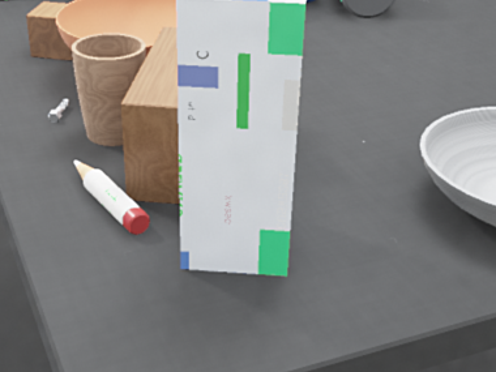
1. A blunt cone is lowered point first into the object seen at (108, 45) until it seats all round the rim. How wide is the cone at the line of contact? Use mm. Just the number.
52
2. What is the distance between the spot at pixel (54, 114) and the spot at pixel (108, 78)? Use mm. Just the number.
89
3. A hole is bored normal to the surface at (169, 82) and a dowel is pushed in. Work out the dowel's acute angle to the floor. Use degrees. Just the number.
90
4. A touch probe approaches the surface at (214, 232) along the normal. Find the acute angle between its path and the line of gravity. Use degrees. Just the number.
90
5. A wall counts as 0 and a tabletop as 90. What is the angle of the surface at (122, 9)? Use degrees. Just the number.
28
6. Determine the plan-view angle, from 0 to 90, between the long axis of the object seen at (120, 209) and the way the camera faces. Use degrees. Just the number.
35
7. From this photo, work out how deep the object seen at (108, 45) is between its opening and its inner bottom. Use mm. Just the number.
70
